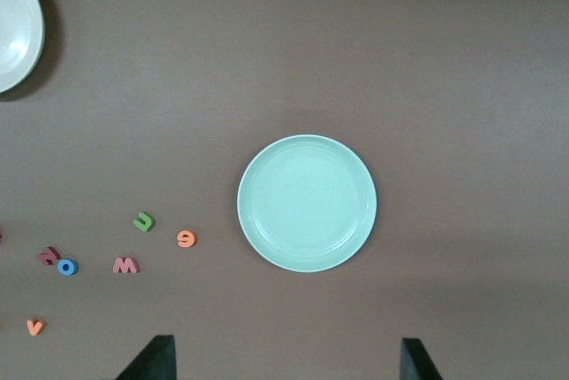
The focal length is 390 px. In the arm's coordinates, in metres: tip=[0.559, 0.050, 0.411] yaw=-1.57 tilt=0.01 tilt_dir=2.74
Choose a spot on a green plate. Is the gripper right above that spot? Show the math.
Green plate: pixel (306, 202)
Going straight down, the gripper lands at: (307, 212)
Offset right in the picture ≈ -0.001 m
Offset up in the picture ≈ 0.014 m
Picture right, in the arm's axes = (cos(yaw), sin(yaw)) = (cos(-1.57), sin(-1.57)) = (0.001, -1.000)
Picture up, in the arm's axes = (-sin(yaw), cos(yaw)) = (1.000, 0.001)
Move = offset right · picture right + offset up · picture up = -0.001 · (0.001, -1.000) + 0.014 · (1.000, 0.001) = (0.014, 0.001) m
Goal = tip + move = (0.559, 0.050) + (0.014, 0.001) = (0.573, 0.051) m
Distance to move = √(0.014² + 0.001²) = 0.014 m
Lined up (within 0.02 m)? 0.014 < 0.02, so yes
